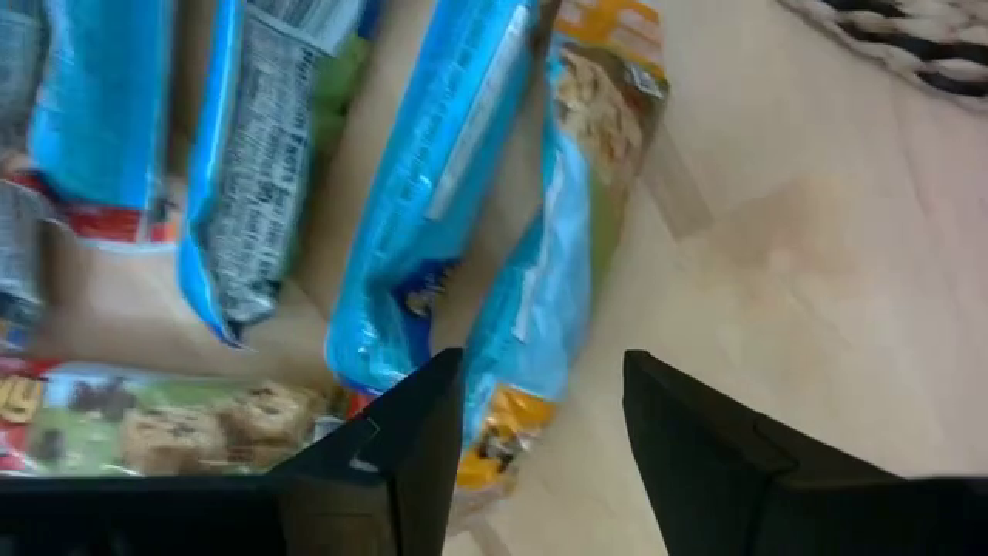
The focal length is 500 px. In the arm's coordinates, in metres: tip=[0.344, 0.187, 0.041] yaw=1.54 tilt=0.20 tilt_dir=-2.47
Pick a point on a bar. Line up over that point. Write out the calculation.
Bar: pixel (533, 331)
Going straight down, the gripper lands at: (545, 363)
Gap right in the image: about -0.003 m
Gap up in the image: about 0.008 m
Image right, in the arm's axes = (cos(yaw), sin(yaw)) = (cos(1.54), sin(1.54)) = (0.031, 1.000)
Image up, in the arm's axes = (-sin(yaw), cos(yaw)) = (-1.000, 0.031)
Move = gap right * image right + gap up * image up = -0.003 * (0.031, 1.000) + 0.008 * (-1.000, 0.031) = (-0.008, -0.003) m
Goal = tip + move = (0.344, 0.187) + (-0.008, -0.003) = (0.336, 0.184) m
Length of the move = sqrt((-0.008)^2 + (-0.003)^2) = 0.009 m
Lined up before the move (within 0.02 m)? 0.009 < 0.02, so yes
